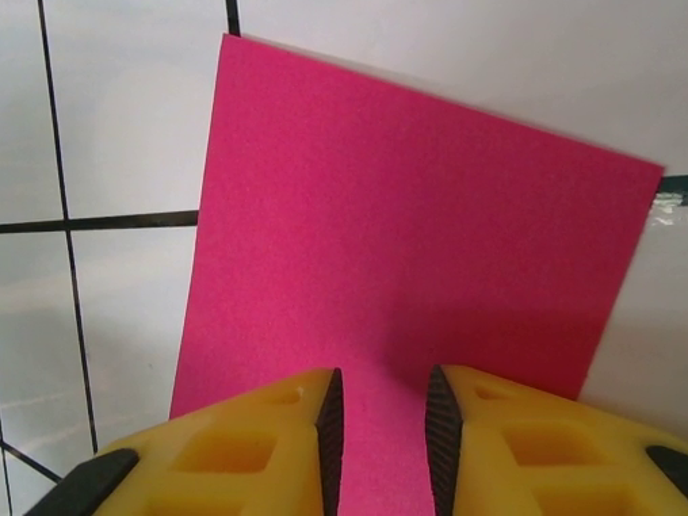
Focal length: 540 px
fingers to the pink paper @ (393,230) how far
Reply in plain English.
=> The separation between the fingertips and the pink paper @ (393,230) measures 2.9cm.
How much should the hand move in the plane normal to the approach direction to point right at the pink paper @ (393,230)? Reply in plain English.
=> Aligning the claw with the pink paper @ (393,230) in the gripper's frame takes 0.1cm right and 2.3cm up.
